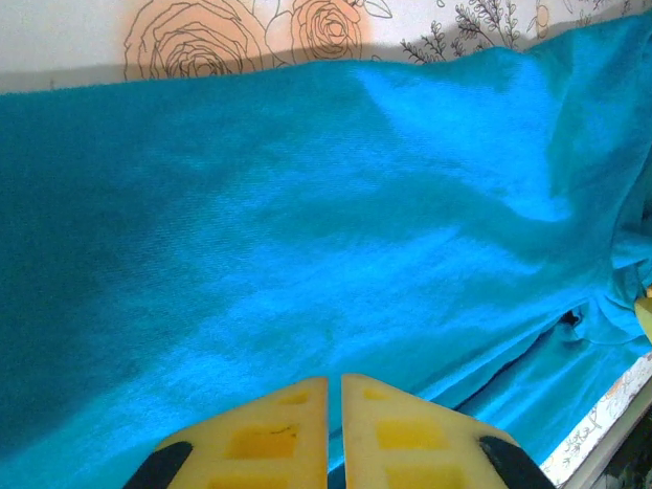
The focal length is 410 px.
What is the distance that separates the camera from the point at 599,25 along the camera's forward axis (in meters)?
0.203

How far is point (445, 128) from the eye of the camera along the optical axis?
14.7 centimetres

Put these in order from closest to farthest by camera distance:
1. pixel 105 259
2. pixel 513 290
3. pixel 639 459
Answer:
pixel 105 259 → pixel 513 290 → pixel 639 459

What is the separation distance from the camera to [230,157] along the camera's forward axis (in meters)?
0.103

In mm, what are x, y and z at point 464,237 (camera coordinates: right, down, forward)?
(57, -3, 167)

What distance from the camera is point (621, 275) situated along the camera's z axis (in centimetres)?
23.2

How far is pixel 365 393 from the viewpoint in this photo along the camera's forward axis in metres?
0.080

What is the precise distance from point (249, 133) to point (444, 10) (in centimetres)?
9.7

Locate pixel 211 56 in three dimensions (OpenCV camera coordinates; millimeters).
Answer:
(-30, -50, 107)

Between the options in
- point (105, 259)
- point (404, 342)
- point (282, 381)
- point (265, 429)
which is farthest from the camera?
point (404, 342)

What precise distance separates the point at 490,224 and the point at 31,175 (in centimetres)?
16.2

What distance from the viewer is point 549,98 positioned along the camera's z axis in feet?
0.547

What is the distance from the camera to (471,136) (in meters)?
0.155

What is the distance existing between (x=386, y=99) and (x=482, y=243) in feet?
0.262

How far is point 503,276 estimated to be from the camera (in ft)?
0.605

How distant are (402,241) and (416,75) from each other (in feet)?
0.183

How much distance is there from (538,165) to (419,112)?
0.255 ft

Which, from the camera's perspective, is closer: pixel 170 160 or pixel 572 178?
pixel 170 160

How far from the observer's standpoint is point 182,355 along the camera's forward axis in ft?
0.357

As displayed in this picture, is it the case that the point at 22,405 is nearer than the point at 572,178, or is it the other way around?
the point at 22,405

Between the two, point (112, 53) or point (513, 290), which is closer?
point (112, 53)

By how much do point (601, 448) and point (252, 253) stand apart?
1.211 ft

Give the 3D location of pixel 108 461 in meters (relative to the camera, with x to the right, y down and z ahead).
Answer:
(-0.056, 0.056, 0.104)
